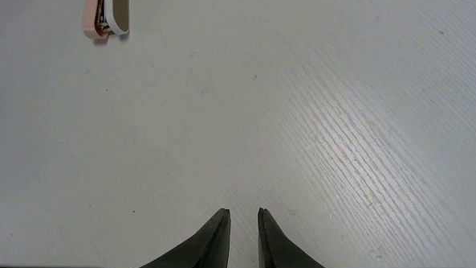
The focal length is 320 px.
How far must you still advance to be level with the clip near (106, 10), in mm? 244 millimeters
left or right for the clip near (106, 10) left
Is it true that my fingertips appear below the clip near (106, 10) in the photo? yes
